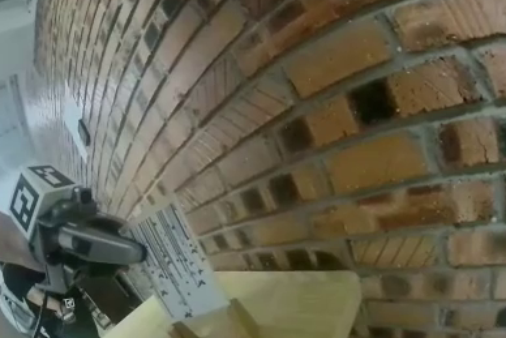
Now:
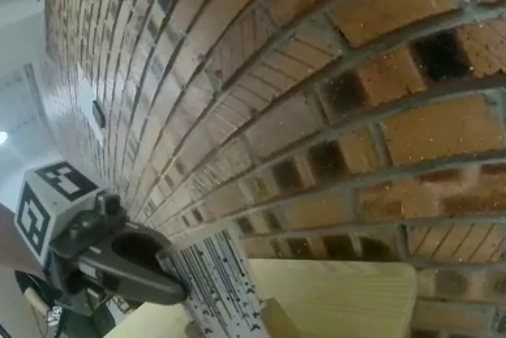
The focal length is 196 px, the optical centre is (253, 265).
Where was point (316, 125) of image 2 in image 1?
[274, 161]
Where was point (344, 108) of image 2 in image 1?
[296, 148]
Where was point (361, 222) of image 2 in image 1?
[314, 238]
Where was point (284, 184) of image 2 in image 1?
[251, 208]
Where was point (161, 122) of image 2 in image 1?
[144, 147]
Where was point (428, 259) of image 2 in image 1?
[372, 266]
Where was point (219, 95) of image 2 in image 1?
[196, 131]
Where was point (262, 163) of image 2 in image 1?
[233, 190]
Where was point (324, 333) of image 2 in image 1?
[282, 329]
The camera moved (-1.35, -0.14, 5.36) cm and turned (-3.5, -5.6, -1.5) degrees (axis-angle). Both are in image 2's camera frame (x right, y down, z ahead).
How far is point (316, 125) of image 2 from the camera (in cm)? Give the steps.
In image 1: (274, 161)
Lens distortion: too large to triangulate
Depth ~ 19.1 cm
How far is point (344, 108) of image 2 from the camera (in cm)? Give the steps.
In image 1: (296, 148)
Lens distortion: too large to triangulate
Depth ~ 16.0 cm
